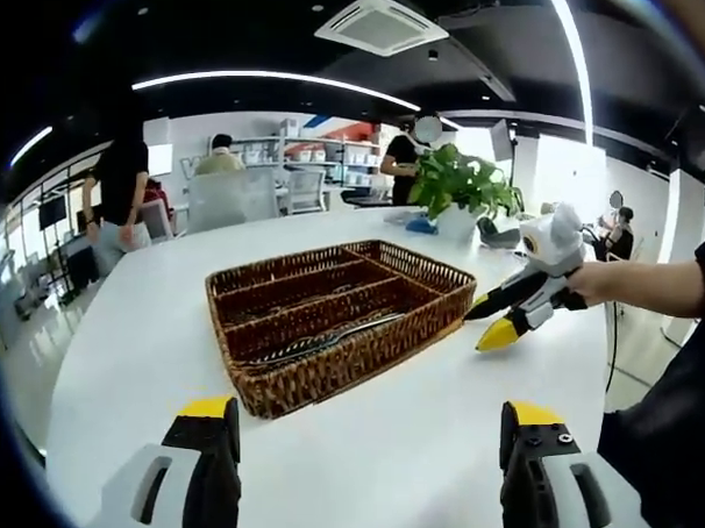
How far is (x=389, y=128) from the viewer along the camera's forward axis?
508.0 cm

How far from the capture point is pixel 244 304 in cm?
30.8

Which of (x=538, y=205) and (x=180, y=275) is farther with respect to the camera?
(x=538, y=205)

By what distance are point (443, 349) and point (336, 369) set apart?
0.464 ft

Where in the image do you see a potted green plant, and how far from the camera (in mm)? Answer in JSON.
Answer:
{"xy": [458, 192], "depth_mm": 669}

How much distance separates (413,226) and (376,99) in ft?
15.468

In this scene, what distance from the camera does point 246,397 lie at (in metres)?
0.164

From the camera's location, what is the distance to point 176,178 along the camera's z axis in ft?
11.212

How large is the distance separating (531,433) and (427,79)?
14.962ft

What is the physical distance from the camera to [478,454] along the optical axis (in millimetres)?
135

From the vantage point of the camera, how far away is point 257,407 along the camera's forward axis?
0.557 feet

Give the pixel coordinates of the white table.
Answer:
(127,332)

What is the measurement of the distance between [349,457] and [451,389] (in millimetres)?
125

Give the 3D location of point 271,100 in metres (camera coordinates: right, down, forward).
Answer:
(-1.576, -3.096, 3.710)

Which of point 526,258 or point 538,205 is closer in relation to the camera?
point 526,258

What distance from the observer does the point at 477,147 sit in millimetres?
3973

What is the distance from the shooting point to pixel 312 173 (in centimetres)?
268.2

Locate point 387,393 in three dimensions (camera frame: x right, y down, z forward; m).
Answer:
(0.033, 0.124, 0.210)

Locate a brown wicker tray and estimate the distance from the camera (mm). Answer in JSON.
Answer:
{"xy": [412, 314], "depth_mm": 250}

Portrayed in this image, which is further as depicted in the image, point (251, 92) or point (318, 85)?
point (318, 85)
